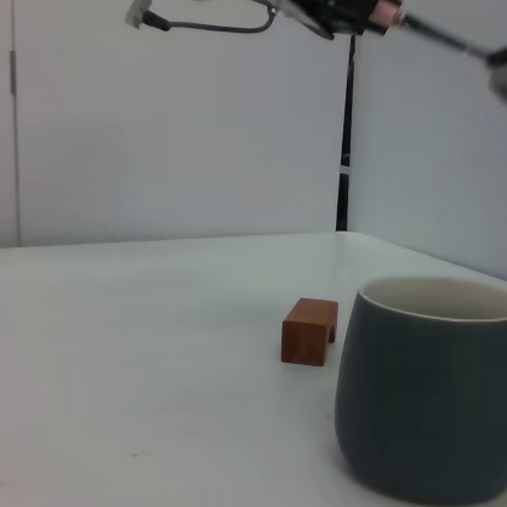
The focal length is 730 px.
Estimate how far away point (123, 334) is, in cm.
54.4
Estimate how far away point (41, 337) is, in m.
0.528
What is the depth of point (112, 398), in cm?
43.0
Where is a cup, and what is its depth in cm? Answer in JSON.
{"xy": [437, 388], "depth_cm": 31.3}
